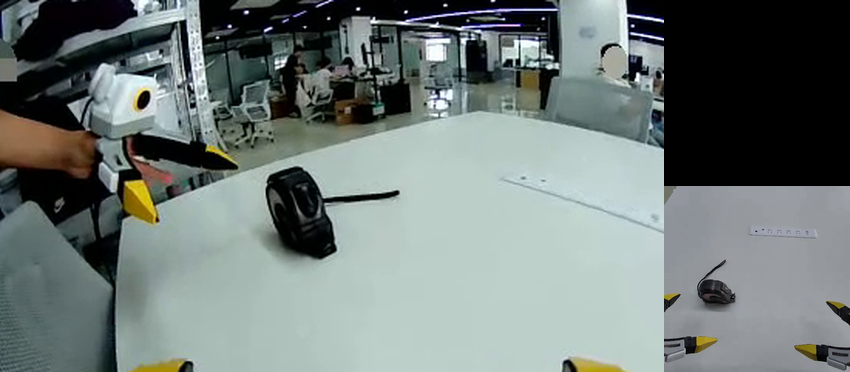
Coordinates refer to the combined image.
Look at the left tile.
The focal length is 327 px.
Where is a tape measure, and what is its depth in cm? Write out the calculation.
Location: (300, 209)
Edges: (284, 169), (313, 256)
Size in the image = √((313 - 284)² + (256 - 169)²) = 92 px
Real size ≈ 10.2 cm
Depth = focal length · real size / size in the image = 327 · 10.2 / 92 = 36.3 cm
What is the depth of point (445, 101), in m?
4.929
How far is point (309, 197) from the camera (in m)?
0.346
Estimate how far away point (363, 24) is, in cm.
546.7
